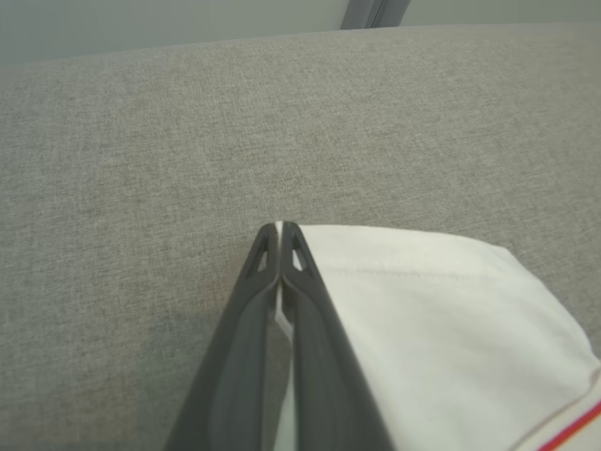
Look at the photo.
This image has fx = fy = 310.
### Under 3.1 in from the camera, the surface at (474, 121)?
no

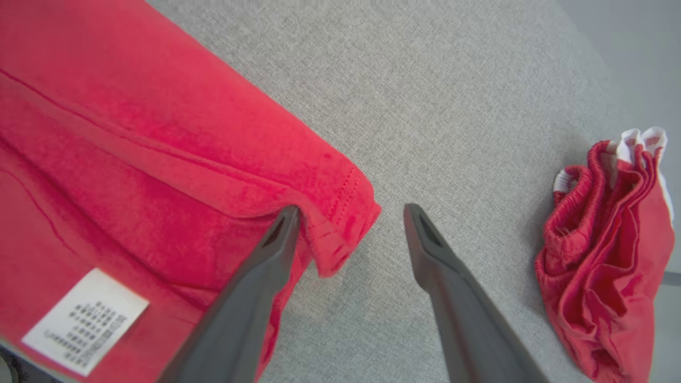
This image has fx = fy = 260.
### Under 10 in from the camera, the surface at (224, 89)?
yes

